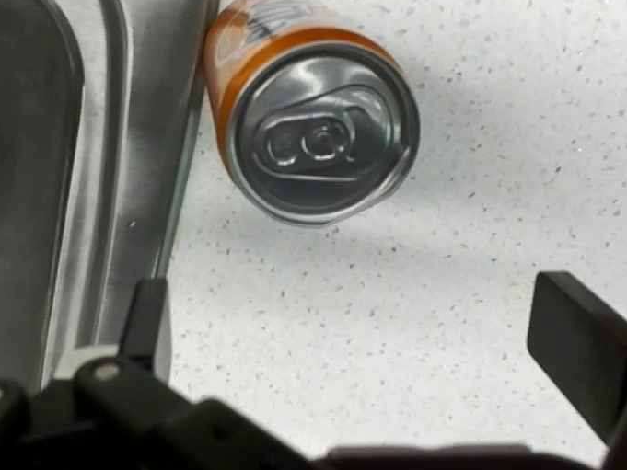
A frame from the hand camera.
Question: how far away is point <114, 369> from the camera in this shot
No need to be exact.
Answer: 11 cm

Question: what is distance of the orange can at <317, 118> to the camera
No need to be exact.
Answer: 18 cm

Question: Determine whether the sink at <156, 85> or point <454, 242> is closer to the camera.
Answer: The sink at <156, 85>

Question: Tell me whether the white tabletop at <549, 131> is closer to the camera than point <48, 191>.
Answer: Yep

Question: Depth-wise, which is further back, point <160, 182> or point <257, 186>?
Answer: Point <160, 182>

